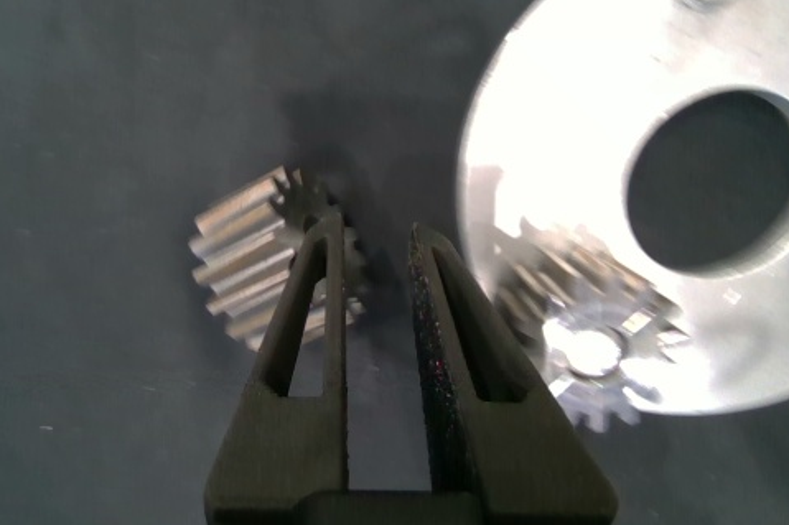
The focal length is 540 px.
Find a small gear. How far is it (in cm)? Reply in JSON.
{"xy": [587, 311], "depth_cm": 13.1}
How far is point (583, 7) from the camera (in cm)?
13.1
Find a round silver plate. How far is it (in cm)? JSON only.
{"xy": [616, 51], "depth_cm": 13.2}
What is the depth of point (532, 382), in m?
0.080
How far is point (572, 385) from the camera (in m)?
0.137
